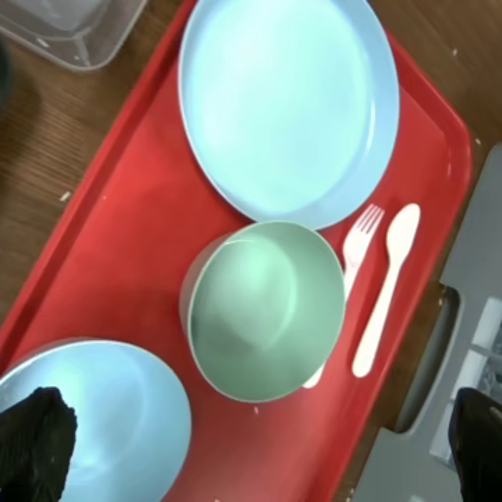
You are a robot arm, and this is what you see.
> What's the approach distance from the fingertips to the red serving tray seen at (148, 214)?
7.9 inches
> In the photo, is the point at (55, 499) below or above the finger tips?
Below
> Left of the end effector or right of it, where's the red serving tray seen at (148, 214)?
Left
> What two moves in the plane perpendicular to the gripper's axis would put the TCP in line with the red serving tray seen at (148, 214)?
2.9 inches to the left, then 1.3 inches down
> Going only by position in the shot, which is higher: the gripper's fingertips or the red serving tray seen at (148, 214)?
The red serving tray seen at (148, 214)
